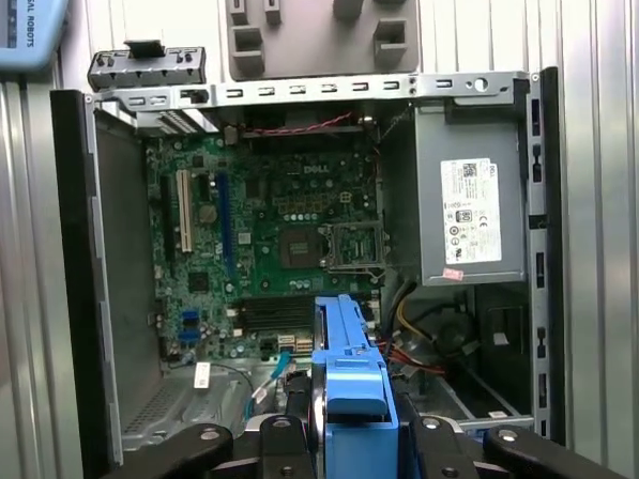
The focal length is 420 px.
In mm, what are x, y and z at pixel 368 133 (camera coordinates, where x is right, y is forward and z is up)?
(52, 446, 112)

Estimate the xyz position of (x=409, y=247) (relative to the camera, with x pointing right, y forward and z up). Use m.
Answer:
(0.075, 0.351, -0.007)

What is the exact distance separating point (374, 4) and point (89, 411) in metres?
0.466

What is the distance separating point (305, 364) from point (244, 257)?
134 millimetres

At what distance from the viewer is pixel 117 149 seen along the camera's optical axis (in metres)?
0.371

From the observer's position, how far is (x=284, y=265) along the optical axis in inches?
17.87

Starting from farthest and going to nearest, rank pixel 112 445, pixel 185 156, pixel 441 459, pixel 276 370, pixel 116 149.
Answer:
pixel 185 156 > pixel 276 370 > pixel 116 149 > pixel 112 445 > pixel 441 459

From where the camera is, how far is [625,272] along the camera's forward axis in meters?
0.481

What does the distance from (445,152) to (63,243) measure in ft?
0.927

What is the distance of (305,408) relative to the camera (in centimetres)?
12.9

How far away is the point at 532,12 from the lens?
46.5 centimetres

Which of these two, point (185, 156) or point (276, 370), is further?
point (185, 156)

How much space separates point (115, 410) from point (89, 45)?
380mm

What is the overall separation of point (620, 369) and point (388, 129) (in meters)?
0.391

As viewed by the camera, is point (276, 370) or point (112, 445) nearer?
point (112, 445)

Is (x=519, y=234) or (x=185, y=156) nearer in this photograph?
(x=519, y=234)

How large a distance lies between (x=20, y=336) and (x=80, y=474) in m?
0.172

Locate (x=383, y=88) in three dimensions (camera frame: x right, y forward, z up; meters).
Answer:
(0.045, 0.296, 0.106)

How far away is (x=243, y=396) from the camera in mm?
420

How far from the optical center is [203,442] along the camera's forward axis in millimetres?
102

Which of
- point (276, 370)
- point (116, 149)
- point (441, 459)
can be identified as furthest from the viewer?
point (276, 370)

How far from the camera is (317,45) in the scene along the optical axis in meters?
0.456

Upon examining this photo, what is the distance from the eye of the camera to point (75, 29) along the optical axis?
1.486 feet
